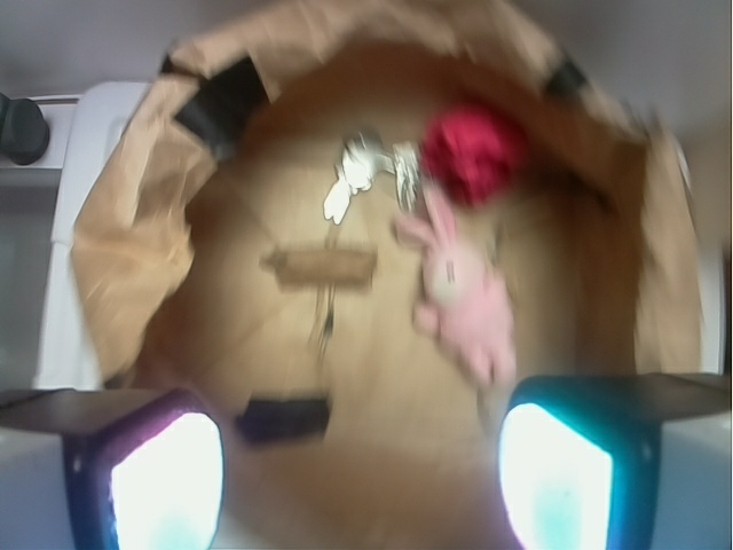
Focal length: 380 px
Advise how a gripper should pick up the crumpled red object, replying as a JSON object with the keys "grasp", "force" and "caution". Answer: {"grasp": "close the jaws around its sides from above", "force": "gentle", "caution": "avoid catching the nearby bunny's ears or the paper wall"}
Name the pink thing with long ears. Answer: A plush bunny
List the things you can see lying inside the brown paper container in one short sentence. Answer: There is a pink plush bunny, a crumpled red ball, a shiny silver item, a brown block-like piece and a small black object.
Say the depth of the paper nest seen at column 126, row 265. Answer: Approx. 128 mm
